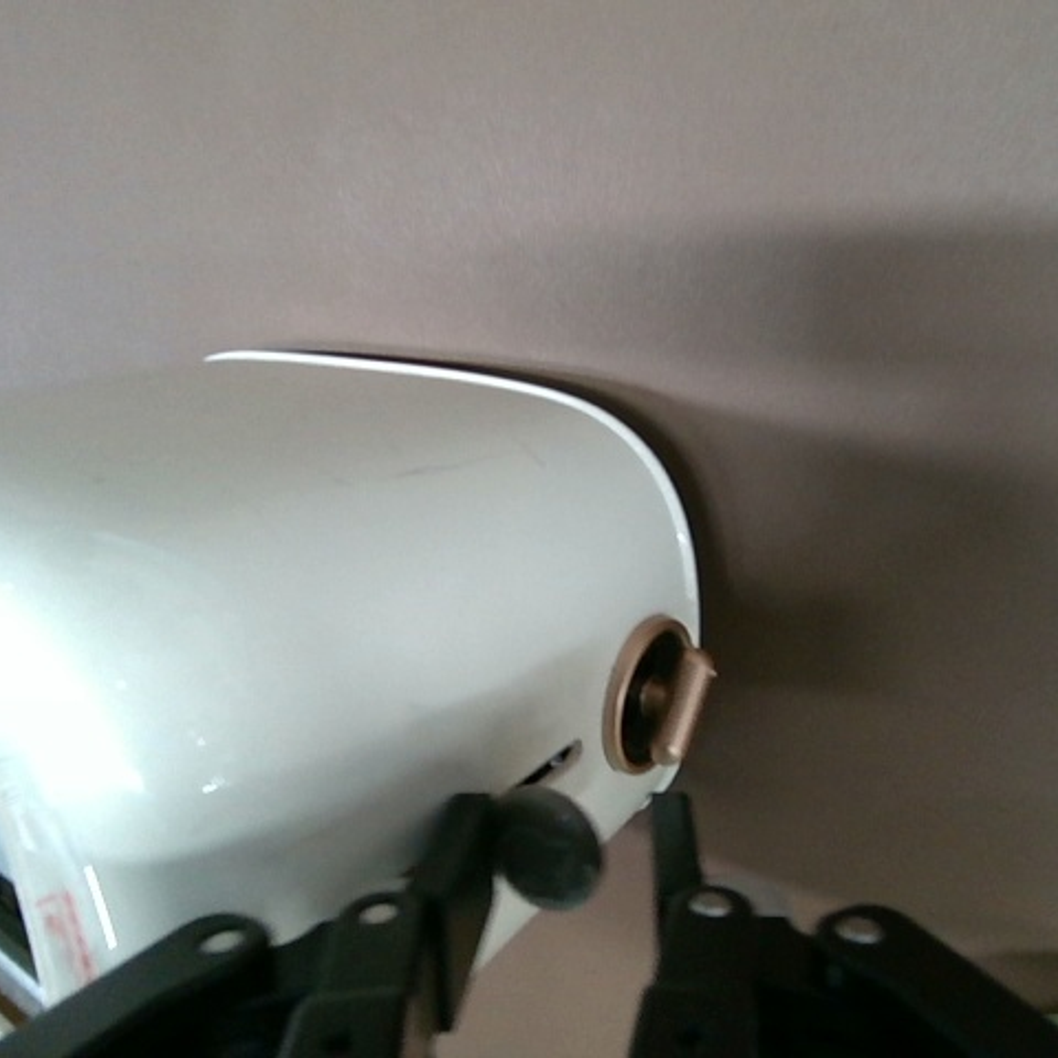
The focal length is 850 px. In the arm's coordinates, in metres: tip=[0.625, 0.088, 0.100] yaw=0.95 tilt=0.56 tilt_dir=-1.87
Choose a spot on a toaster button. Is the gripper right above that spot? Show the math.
Toaster button: at (660, 702)
Going straight down, the gripper lands at: (573, 822)
Gap right in the image ≈ -0.010 m (measured in the arm's xy plane; from this camera angle, the point appears right of the landing spot)
Gap up in the image ≈ -0.001 m
Image right, in the arm's axes = (cos(yaw), sin(yaw)) = (cos(0.95), sin(0.95)) = (0.582, 0.813)
Image up, in the arm's axes = (-sin(yaw), cos(yaw)) = (-0.813, 0.582)
Move = gap right * image right + gap up * image up = -0.010 * (0.582, 0.813) + (-0.001) * (-0.813, 0.582) = (-0.005, -0.009) m
New position = tip + move = (0.625, 0.088) + (-0.005, -0.009) = (0.620, 0.079) m
Distance to move = sqrt((-0.005)^2 + (-0.009)^2) = 0.010 m
Lined up (within 0.02 m)? 0.010 < 0.02, so yes
